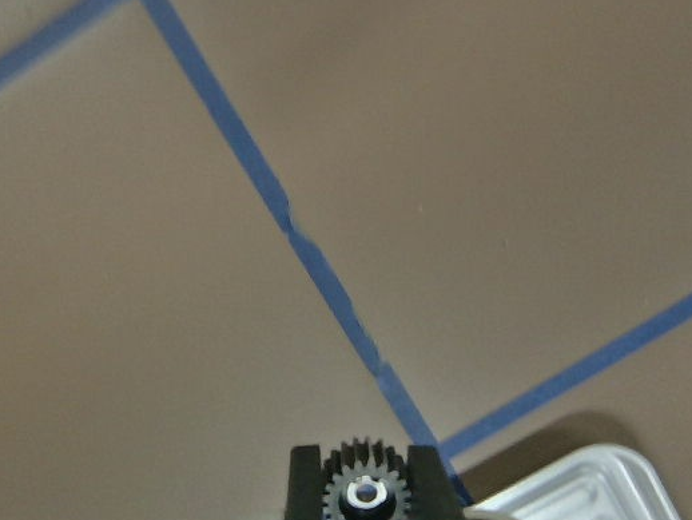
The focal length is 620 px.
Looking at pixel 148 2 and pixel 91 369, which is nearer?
pixel 148 2

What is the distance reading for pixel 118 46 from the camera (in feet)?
0.807

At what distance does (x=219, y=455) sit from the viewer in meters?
0.283

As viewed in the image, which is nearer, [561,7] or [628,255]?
[561,7]

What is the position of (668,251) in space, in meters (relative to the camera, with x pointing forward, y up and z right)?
(0.273, 0.003, 0.140)

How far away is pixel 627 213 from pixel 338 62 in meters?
0.138

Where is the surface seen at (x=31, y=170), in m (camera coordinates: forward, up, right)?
(0.254, 0.038, -0.132)

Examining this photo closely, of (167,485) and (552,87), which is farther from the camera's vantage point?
(167,485)

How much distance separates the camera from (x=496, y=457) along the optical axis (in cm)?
28.8

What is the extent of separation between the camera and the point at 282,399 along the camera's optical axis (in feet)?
0.913

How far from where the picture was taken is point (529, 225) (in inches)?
10.55

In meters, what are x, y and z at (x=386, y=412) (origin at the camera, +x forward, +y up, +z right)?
(0.282, -0.069, 0.018)

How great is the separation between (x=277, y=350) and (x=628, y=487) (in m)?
0.174

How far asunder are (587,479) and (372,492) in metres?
0.184

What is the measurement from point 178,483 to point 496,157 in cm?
20.5

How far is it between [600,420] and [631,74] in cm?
15.2

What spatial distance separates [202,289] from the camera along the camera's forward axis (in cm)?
26.7

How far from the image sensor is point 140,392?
0.902ft

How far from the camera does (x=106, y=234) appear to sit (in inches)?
10.26

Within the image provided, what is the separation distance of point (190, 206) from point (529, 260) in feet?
0.485

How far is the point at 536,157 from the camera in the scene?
262 millimetres
